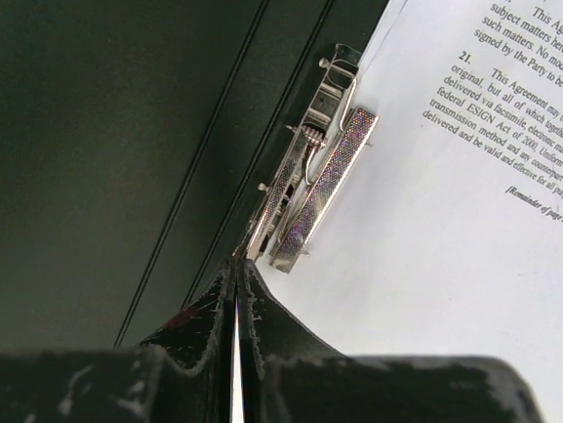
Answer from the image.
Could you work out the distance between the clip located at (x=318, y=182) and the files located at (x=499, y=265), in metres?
About 0.089 metres apart.
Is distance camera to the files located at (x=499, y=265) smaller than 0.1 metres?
no
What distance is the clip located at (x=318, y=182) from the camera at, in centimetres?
The clip located at (x=318, y=182) sits about 16.2 centimetres away.
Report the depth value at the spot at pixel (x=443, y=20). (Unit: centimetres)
About 14.7 centimetres.
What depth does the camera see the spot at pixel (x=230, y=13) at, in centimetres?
Close to 13.7 centimetres.
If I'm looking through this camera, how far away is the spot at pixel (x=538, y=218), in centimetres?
Maybe 18.1 centimetres.
